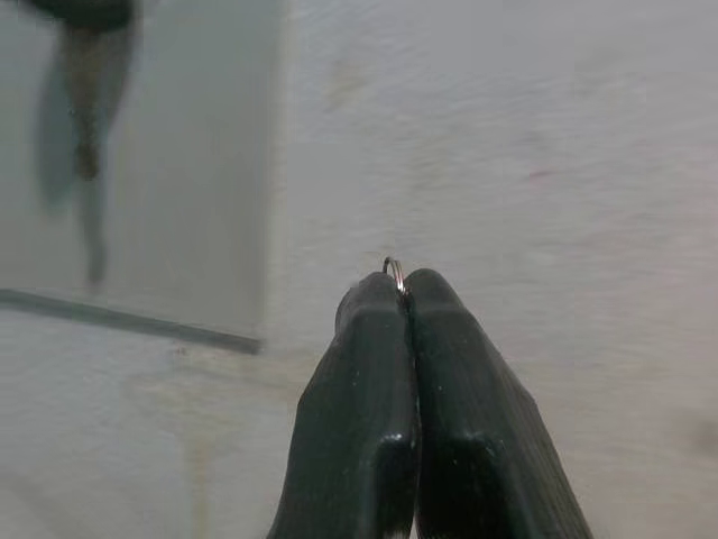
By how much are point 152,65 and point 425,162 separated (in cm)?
10.3

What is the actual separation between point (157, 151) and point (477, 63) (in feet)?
0.394

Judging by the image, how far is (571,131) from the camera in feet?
0.506

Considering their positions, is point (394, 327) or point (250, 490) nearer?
point (394, 327)

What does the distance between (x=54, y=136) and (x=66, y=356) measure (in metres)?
0.106

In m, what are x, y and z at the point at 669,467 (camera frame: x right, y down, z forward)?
(0.131, 0.087, 0.193)

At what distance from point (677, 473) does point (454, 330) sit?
190 millimetres

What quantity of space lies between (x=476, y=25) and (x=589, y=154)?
0.190ft

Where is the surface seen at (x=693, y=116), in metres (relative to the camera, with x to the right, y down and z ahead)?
(0.108, -0.048, 0.147)

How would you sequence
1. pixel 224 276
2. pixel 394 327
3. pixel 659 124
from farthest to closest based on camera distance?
pixel 224 276 > pixel 659 124 > pixel 394 327

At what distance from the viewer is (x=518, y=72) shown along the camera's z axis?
15.0 cm

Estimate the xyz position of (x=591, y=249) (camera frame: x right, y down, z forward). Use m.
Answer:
(0.085, -0.005, 0.167)

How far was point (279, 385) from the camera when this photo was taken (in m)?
0.205

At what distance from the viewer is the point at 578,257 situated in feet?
0.554

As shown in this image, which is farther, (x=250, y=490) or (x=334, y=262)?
(x=250, y=490)

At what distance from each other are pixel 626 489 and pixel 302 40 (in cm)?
22.7

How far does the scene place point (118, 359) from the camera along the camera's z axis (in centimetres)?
21.4

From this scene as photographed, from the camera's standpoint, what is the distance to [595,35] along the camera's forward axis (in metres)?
0.143

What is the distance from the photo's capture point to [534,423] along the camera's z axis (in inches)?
2.43

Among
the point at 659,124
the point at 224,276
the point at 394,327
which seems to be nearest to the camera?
the point at 394,327

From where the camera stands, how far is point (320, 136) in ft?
0.542

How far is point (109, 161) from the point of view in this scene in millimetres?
176

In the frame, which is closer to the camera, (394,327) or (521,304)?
(394,327)
